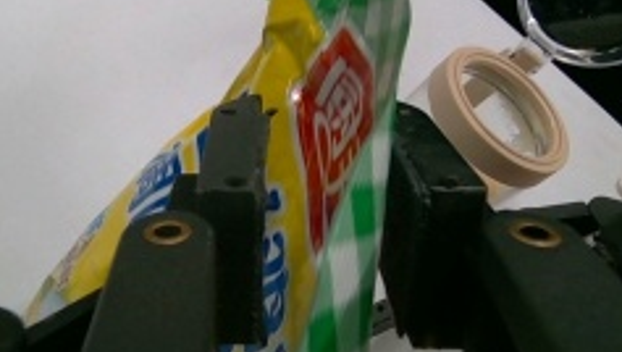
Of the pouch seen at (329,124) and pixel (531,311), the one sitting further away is the pouch seen at (329,124).
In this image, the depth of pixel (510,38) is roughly 55 cm.
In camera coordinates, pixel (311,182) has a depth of 10 cm.
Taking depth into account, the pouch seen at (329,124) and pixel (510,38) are 50 cm apart.
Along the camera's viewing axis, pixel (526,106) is 33 cm out.
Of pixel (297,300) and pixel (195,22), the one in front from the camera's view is pixel (297,300).
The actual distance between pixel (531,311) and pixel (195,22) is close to 32 cm.
